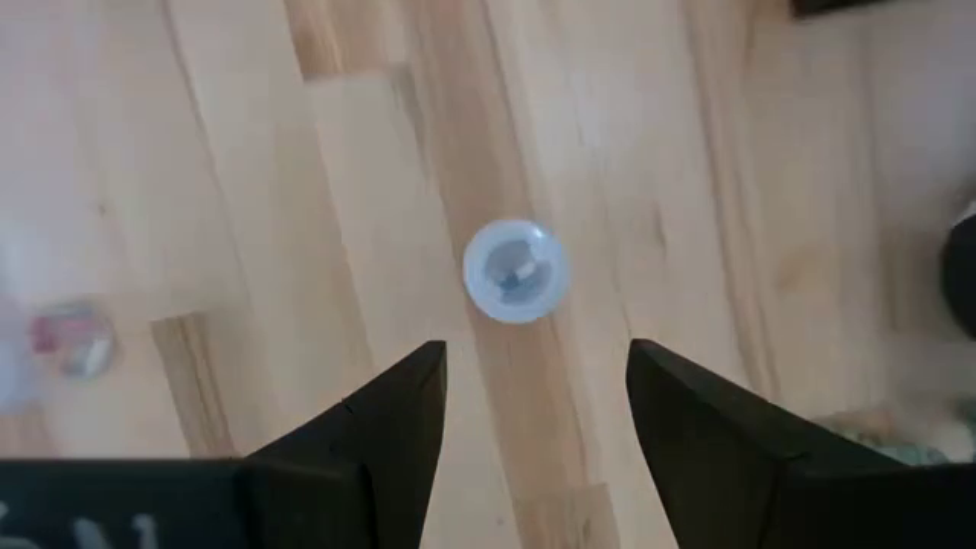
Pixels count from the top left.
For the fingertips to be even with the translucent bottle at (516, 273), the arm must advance 10 cm.
